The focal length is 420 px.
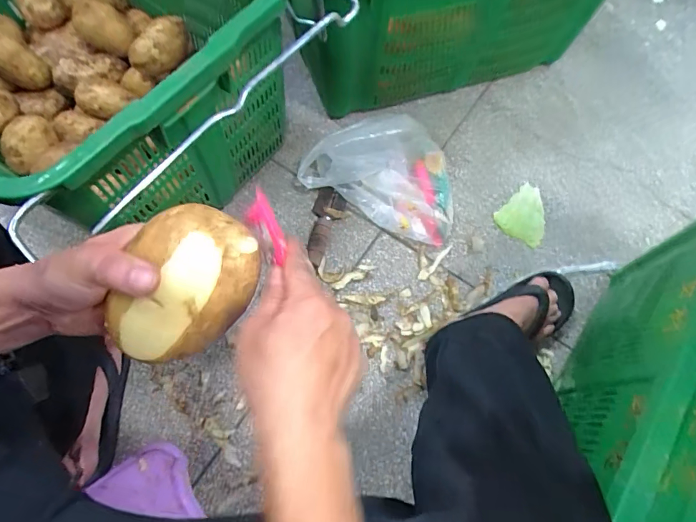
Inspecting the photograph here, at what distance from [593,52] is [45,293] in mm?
1194

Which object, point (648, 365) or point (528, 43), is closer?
point (648, 365)

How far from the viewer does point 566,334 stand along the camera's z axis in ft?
2.529

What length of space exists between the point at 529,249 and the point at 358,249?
13.44 inches

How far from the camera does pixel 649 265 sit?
66.4cm

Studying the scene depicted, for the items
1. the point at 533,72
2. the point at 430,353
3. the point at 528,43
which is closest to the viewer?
the point at 430,353

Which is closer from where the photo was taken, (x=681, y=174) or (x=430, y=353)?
(x=430, y=353)

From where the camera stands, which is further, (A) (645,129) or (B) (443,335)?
(A) (645,129)

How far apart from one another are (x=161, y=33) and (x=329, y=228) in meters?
0.448

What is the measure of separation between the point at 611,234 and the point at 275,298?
79.8 cm

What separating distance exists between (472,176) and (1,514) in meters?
0.845

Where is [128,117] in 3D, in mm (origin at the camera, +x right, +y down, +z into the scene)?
(-250, -163, 475)

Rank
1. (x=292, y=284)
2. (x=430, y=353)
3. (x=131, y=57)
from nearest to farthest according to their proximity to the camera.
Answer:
1. (x=292, y=284)
2. (x=430, y=353)
3. (x=131, y=57)

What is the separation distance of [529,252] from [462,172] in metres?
0.212

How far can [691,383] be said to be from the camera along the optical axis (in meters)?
0.387

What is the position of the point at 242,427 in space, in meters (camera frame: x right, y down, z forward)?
(-0.175, 0.278, 0.693)

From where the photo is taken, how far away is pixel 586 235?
0.837m

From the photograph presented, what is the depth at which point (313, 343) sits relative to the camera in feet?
0.886

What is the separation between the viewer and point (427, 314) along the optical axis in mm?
766

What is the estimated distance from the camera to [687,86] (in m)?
1.026

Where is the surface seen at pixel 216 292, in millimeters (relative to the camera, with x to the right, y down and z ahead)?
(-91, 21, 287)

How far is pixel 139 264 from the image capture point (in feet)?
0.893

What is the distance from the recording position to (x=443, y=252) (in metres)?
0.810
